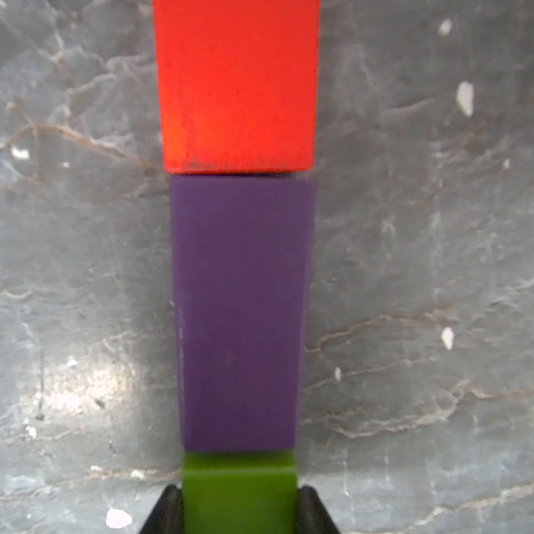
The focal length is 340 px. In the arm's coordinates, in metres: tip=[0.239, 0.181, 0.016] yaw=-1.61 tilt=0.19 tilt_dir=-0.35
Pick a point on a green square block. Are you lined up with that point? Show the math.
Green square block: at (237, 522)
Spot straight below the gripper: (249, 500)
Error right in the picture ≈ -0.004 m
Error up in the picture ≈ 0.003 m
Picture right, in the arm's axes = (cos(yaw), sin(yaw)) = (cos(-1.61), sin(-1.61)) = (-0.039, -0.999)
Picture up, in the arm's axes = (-sin(yaw), cos(yaw)) = (0.999, -0.039)
Move = error right × picture right + error up × picture up = -0.004 × (-0.039, -0.999) + 0.003 × (0.999, -0.039) = (0.003, 0.004) m
Goal = tip + move = (0.239, 0.181) + (0.003, 0.004) = (0.242, 0.185) m
Distance to move = √(0.003² + 0.004²) = 0.005 m
Lined up (within 0.02 m)? 0.005 < 0.02, so yes
